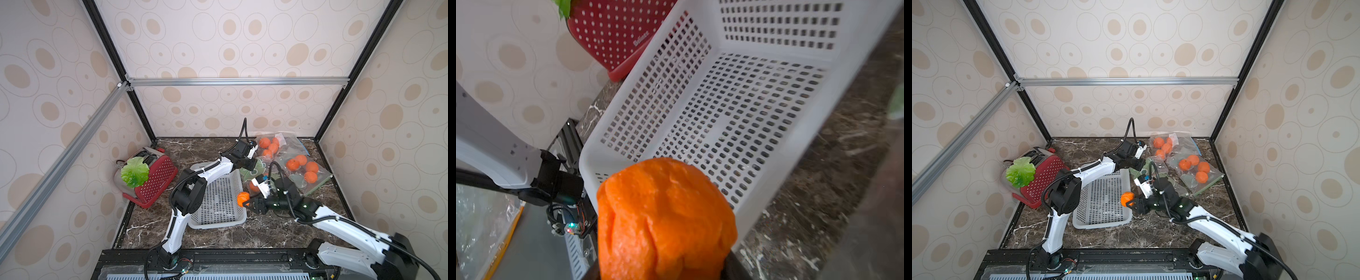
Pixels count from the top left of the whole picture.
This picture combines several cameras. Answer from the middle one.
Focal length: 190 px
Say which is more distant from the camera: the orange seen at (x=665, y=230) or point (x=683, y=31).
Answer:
Point (x=683, y=31).
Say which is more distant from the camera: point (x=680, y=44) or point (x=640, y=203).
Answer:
Point (x=680, y=44).
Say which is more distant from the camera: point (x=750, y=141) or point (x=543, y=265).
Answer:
Point (x=543, y=265).
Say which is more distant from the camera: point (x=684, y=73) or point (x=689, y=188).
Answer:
Point (x=684, y=73).
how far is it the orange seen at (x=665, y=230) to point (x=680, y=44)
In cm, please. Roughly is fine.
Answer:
32cm.
